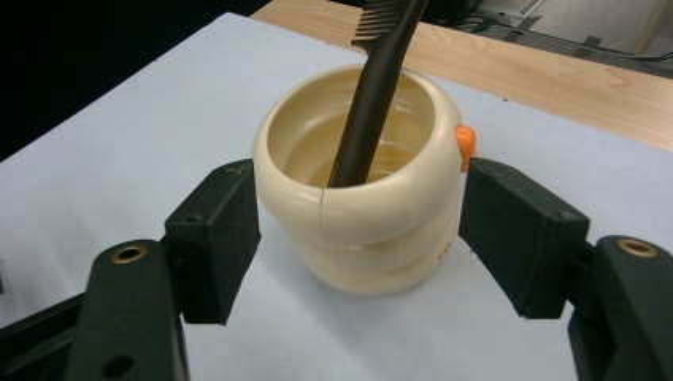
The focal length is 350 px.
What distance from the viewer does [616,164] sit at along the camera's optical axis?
8.90 inches

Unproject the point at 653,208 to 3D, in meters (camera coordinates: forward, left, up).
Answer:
(0.204, -0.189, -0.011)

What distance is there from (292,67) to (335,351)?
287 millimetres

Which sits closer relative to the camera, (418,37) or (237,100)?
(237,100)

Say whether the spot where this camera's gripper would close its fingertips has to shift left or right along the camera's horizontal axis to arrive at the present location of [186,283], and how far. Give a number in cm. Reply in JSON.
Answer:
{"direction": "left", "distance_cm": 4.1}

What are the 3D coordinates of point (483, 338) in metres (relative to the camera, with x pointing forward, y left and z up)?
(0.184, -0.079, -0.080)

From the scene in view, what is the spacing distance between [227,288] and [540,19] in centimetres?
171.6

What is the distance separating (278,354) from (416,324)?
8.2cm

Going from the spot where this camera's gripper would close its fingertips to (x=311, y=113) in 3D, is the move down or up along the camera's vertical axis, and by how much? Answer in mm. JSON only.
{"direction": "up", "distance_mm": 50}

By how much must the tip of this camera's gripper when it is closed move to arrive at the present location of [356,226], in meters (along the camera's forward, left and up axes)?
(0.027, 0.001, -0.008)

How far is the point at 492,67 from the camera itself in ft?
1.10

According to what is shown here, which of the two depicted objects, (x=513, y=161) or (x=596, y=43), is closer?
(x=513, y=161)

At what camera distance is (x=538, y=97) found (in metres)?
0.30

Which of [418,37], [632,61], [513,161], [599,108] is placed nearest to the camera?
[513,161]

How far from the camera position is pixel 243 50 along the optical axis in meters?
0.41

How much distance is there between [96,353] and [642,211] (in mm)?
267

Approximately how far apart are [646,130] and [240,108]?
0.34 metres

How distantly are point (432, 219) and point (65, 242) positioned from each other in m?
0.30

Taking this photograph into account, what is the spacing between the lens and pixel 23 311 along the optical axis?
0.26 metres

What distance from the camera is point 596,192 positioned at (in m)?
0.22

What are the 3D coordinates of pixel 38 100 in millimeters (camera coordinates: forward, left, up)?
(632, 548, 165)

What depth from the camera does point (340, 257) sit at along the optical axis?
16.7 cm

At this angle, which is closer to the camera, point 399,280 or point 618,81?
point 399,280

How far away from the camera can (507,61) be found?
337 millimetres

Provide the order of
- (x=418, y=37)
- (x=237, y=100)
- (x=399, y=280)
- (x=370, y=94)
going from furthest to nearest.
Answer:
(x=418, y=37), (x=237, y=100), (x=399, y=280), (x=370, y=94)

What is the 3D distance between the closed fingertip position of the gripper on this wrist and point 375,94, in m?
0.07

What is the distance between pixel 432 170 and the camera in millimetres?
140
